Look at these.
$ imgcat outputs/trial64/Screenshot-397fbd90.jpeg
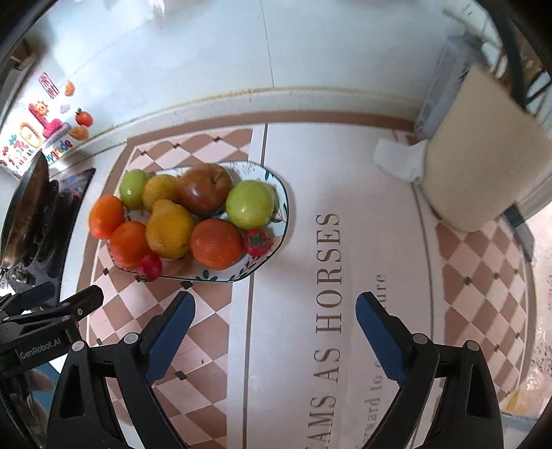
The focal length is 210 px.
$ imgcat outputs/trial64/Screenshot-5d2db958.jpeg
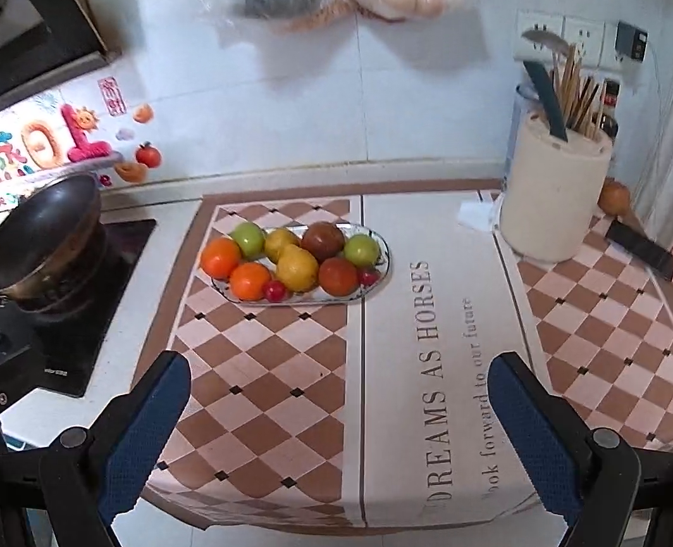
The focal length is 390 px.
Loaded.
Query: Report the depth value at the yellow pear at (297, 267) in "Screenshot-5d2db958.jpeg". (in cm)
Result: 55.1 centimetres
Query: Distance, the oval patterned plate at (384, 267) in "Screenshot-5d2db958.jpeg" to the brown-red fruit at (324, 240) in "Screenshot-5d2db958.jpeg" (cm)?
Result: 9.8 centimetres
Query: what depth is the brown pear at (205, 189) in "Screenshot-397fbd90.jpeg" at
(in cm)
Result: 22.2 centimetres
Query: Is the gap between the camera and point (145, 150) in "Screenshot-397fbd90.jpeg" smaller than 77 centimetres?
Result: yes
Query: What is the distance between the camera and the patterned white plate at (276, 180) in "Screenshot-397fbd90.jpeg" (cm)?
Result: 25.1 centimetres
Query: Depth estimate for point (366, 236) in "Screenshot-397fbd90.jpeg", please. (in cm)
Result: 24.6 centimetres
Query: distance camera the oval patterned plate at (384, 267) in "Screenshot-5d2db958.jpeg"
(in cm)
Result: 58.1 centimetres
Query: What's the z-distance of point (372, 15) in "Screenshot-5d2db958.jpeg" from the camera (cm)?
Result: 48.3 centimetres
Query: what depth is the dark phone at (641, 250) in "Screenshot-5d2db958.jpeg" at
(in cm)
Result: 55.1 centimetres
